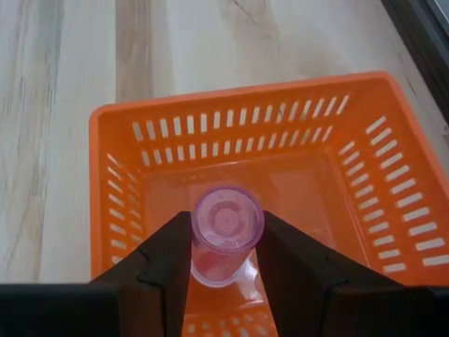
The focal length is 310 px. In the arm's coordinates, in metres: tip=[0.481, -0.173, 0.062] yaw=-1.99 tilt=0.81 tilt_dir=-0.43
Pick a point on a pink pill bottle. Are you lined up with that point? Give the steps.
Pink pill bottle: at (224, 232)
Going straight down, the gripper lands at: (223, 221)
Gap right in the image ≈ -0.001 m
Gap up in the image ≈ -0.008 m
Image right, in the arm's axes = (cos(yaw), sin(yaw)) = (cos(-1.99), sin(-1.99)) = (-0.407, -0.913)
Image up, in the arm's axes = (-sin(yaw), cos(yaw)) = (0.913, -0.407)
Move = gap right × image right + gap up × image up = -0.001 × (-0.407, -0.913) + (-0.008) × (0.913, -0.407) = (-0.007, 0.004) m
New position = tip + move = (0.481, -0.173) + (-0.007, 0.004) = (0.474, -0.169) m
Distance to move = √((-0.007)² + 0.004²) = 0.008 m
Lined up (within 0.02 m)? 0.008 < 0.02, so yes
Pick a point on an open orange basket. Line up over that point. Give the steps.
Open orange basket: at (381, 160)
Going straight down, the gripper lands at: (223, 221)
Gap right in the image ≈ 0.089 m
Gap up in the image ≈ 0.043 m
Image right, in the arm's axes = (cos(yaw), sin(yaw)) = (cos(-1.99), sin(-1.99)) = (-0.407, -0.913)
Image up, in the arm's axes = (-sin(yaw), cos(yaw)) = (0.913, -0.407)
Move = gap right × image right + gap up × image up = 0.089 × (-0.407, -0.913) + 0.043 × (0.913, -0.407) = (0.003, -0.099) m
New position = tip + move = (0.481, -0.173) + (0.003, -0.099) = (0.484, -0.272) m
Distance to move = √(0.003² + (-0.099)²) = 0.099 m
Lined up before the move (within 0.02 m)? 0.099 ≥ 0.02, so no
